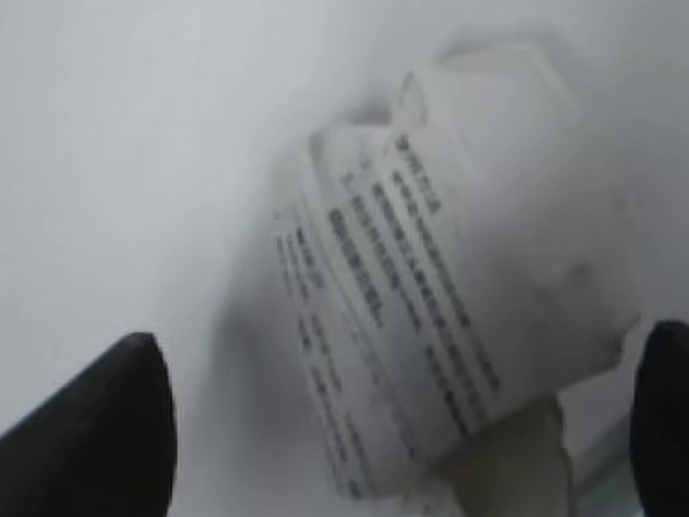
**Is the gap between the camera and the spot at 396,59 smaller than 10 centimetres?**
No.

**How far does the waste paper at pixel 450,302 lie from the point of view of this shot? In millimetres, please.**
116 millimetres, roughly.

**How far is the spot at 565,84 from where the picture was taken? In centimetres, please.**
About 13.0 centimetres from the camera.

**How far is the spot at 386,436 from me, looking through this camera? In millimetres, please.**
Estimated at 122 millimetres.

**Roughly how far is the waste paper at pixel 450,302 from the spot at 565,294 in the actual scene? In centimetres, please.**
Straight line: 1.5 centimetres.

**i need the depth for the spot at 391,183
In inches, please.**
It's 4.7 inches away.

